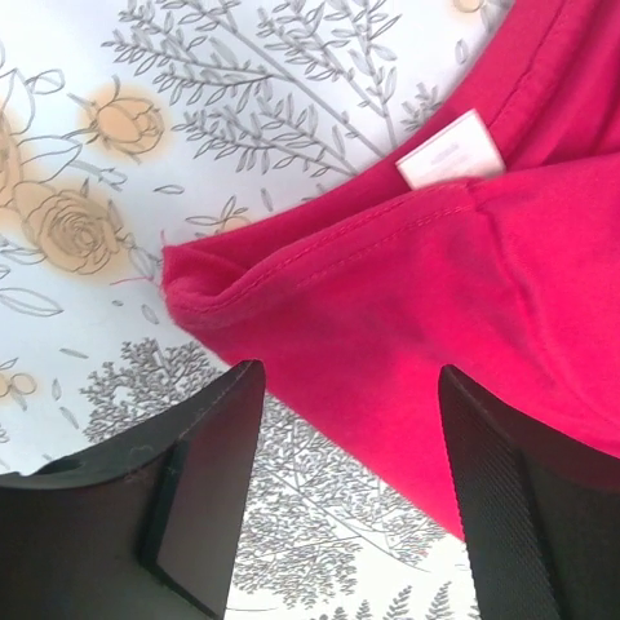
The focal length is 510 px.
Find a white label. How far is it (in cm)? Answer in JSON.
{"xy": [460, 151], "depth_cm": 15.0}
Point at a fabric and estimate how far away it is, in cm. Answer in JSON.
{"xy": [596, 280], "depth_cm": 16.8}
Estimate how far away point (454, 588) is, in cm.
22.6
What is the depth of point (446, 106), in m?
0.152
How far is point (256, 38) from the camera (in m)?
0.145
